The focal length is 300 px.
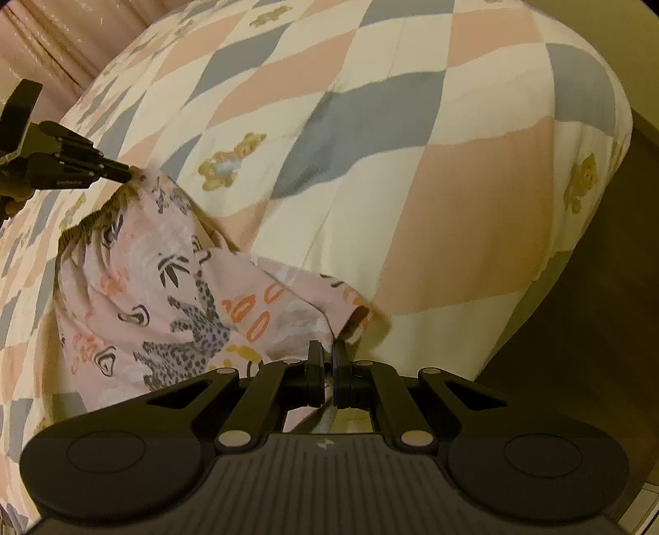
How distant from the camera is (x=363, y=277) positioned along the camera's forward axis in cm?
18.6

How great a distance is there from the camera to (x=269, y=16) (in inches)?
15.33

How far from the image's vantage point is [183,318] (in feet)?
0.67

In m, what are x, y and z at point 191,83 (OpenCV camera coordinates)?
(-0.212, -0.302, 0.376)

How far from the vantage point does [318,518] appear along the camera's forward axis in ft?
0.12

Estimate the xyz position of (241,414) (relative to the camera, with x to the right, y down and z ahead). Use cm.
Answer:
(-2.0, 3.2, 6.4)

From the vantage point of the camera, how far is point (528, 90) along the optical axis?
198 millimetres

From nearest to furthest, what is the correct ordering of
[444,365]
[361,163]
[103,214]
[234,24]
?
[444,365] < [361,163] < [103,214] < [234,24]

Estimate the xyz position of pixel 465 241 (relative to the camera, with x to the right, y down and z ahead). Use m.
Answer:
(0.090, -0.022, 0.182)

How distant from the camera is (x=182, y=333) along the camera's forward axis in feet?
0.68

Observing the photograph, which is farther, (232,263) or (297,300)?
(232,263)

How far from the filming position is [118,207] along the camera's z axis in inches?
11.28

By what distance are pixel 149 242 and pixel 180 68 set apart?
373 mm

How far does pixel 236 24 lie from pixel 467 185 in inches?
20.30

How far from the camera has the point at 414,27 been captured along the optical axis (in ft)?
0.93

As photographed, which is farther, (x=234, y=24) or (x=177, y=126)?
(x=234, y=24)

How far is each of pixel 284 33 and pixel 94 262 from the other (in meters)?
0.41

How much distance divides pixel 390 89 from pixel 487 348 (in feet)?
0.83

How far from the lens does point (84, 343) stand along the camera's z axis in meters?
0.24

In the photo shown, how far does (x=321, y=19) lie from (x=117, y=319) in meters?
0.48

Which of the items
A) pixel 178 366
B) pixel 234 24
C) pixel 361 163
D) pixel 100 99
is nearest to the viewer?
pixel 178 366

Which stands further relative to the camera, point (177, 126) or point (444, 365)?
point (177, 126)

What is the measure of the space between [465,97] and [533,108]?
6.6 cm
